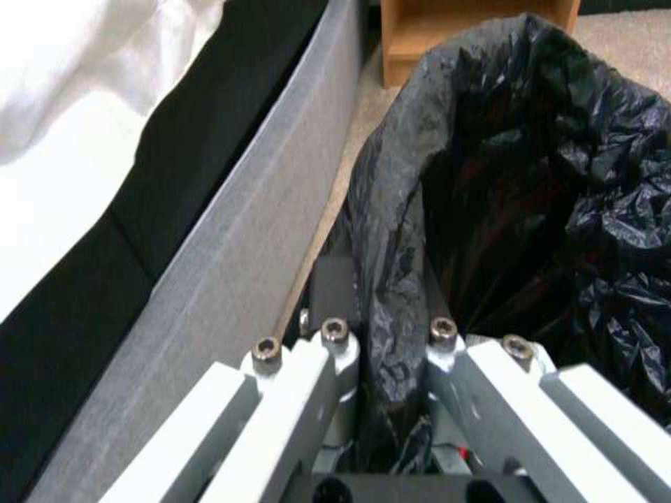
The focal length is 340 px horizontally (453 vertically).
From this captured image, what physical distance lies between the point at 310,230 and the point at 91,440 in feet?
1.28

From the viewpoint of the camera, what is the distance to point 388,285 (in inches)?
3.88

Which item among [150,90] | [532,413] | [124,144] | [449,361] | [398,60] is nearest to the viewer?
[532,413]

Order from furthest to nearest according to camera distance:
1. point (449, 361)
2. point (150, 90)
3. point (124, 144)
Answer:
point (150, 90) → point (124, 144) → point (449, 361)

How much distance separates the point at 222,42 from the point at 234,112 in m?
0.07

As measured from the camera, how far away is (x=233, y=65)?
42.5 cm

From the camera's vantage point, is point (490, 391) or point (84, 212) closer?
point (490, 391)

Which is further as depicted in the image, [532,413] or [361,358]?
[361,358]

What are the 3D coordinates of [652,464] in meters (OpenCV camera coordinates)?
(0.056, 0.029, 0.060)

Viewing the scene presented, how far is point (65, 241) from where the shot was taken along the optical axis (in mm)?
174

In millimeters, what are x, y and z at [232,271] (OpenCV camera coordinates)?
(-119, 18, 396)

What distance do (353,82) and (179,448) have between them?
0.81 metres

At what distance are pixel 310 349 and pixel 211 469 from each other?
30mm

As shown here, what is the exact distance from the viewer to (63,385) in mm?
259

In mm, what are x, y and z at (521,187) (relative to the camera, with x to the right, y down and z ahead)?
(98, -25, 178)

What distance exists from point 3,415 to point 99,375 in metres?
0.07

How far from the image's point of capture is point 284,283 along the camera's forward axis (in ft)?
1.72

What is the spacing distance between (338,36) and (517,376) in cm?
68.6

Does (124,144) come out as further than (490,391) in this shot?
Yes

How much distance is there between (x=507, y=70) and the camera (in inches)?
5.69

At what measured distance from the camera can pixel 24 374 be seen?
0.762ft

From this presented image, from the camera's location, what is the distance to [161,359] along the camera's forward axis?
1.021 ft

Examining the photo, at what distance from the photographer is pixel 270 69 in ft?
1.69
